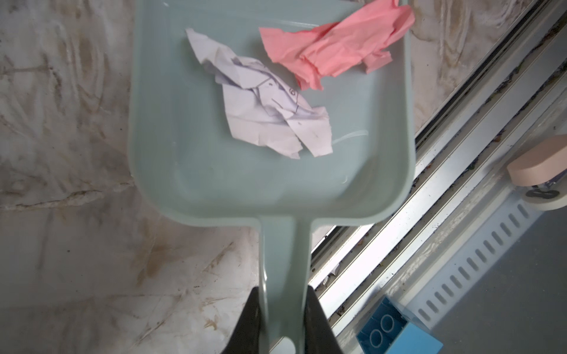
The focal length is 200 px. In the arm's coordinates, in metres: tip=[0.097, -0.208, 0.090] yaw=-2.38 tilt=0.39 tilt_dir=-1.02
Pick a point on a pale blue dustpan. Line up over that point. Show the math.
Pale blue dustpan: pixel (211, 180)
Going straight down, the gripper lands at: (278, 302)
Gap right in the image ≈ -0.032 m
Gap up in the image ≈ 0.053 m
Image right, in the arm's axes = (cos(yaw), sin(yaw)) = (cos(-2.38), sin(-2.38)) = (-0.724, -0.690)
Image up, in the arm's axes = (-sin(yaw), cos(yaw)) = (0.690, -0.724)
Move = gap right × image right + gap up × image up = -0.032 × (-0.724, -0.690) + 0.053 × (0.690, -0.724) = (0.060, -0.016) m
Target = tip + move = (0.097, -0.208) + (0.060, -0.016) = (0.157, -0.224) m
Length of the move = √(0.060² + (-0.016)²) = 0.062 m
Lined up before the move (within 0.02 m)? 0.062 ≥ 0.02, so no
